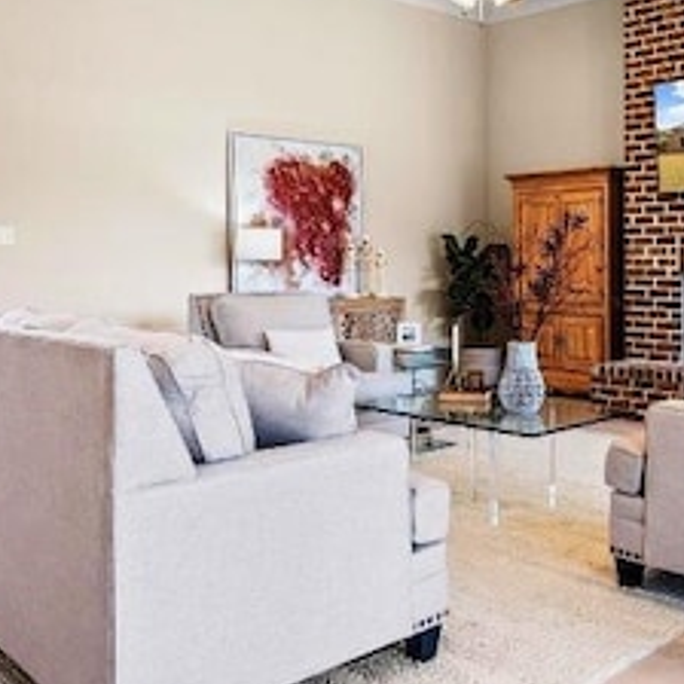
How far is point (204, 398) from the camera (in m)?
2.043
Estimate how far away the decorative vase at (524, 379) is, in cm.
380.3
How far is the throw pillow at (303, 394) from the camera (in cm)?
223.6
